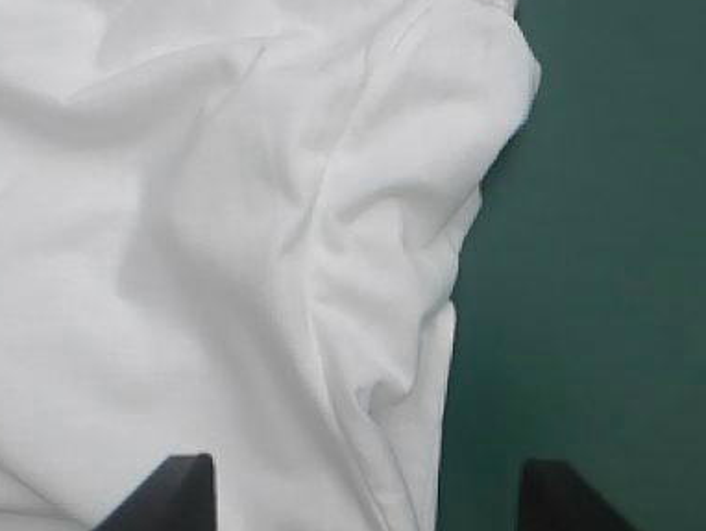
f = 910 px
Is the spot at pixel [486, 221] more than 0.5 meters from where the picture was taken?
nope
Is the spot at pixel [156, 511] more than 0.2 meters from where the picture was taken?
nope
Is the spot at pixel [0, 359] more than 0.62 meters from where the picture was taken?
nope
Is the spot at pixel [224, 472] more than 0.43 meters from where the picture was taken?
nope
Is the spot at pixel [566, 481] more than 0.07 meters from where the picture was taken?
yep
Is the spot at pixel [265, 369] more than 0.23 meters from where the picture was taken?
yep
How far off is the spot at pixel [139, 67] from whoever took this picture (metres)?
around 0.32 meters
